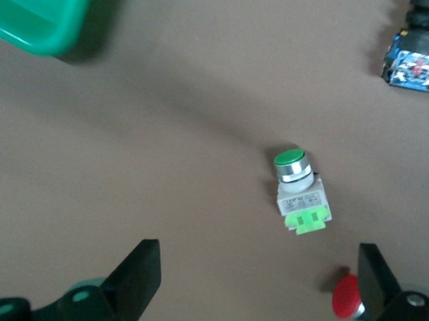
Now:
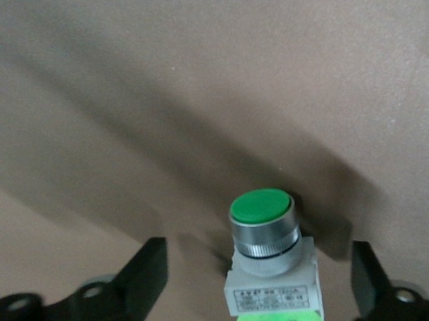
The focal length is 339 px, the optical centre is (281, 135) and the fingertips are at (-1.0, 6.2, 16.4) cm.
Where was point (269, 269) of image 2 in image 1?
[298, 187]
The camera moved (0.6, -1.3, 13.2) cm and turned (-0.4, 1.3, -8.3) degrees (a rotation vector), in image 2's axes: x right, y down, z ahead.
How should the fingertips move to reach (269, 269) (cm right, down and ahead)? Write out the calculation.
Same point in image 1: (298, 187)
Lens distortion: small
With the camera's turn undone = (298, 187) rotated by (0.4, -1.3, 8.3) degrees = (283, 186)
Parallax in y = 186 - 269 = -83 px
Pixels from centre = 186 - 135 = 51 px
Depth = (focal length · move down - pixels from centre · move ahead) / parallax = (339 · (-1.3) - 51 · 13.2) / (-83) = (-440.7 - 673.2) / (-83) = -1113.9 / (-83) = 13.4 cm
Right of the camera = (x - centre x) · depth / focal length = (269 - 281) · 13.4 / 339 = -0.5 cm
Down from the camera = (y - centre y) · depth / focal length = (269 - 135) · 13.4 / 339 = 5.3 cm
From the fingertips = (right, down, depth) - fingertips = (-0.5, 5.3, 13.4) - (-1.0, 6.2, 16.4) = (0.5, -0.9, -3.0) cm
Between the fingers? maybe
